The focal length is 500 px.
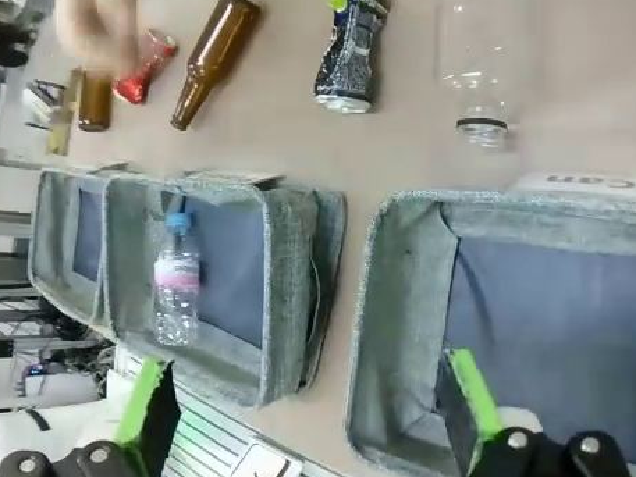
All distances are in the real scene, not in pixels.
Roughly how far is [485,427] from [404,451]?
32.7 centimetres

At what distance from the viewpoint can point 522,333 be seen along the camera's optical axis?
15.07 inches

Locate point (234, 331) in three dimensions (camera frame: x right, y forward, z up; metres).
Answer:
(-0.099, 0.590, -0.112)

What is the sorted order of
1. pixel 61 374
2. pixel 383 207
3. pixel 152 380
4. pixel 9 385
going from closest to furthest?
pixel 152 380
pixel 383 207
pixel 9 385
pixel 61 374

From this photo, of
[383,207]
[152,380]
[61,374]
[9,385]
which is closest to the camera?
[152,380]

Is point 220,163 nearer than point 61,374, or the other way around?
point 220,163

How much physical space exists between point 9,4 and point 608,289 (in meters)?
5.51

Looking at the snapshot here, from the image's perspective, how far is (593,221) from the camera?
0.35 m

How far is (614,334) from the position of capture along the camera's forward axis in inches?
13.21

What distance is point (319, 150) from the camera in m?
0.53

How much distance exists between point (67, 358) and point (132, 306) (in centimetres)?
200.1

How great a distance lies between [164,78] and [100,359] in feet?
6.84

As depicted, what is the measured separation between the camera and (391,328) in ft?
1.40

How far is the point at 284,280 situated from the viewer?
449 millimetres

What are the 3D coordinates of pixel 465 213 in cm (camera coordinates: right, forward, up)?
(12.4, 41.1, 2.1)

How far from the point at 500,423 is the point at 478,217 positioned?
32.0 cm

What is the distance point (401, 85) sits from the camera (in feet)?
1.54

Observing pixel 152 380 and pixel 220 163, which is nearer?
pixel 152 380

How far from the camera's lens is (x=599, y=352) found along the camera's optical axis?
343 millimetres

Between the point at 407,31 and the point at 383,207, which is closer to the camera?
the point at 383,207

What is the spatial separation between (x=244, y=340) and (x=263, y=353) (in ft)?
0.47

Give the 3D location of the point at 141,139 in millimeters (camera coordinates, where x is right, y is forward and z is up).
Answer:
(-280, 752, 156)

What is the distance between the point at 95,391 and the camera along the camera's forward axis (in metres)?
2.41
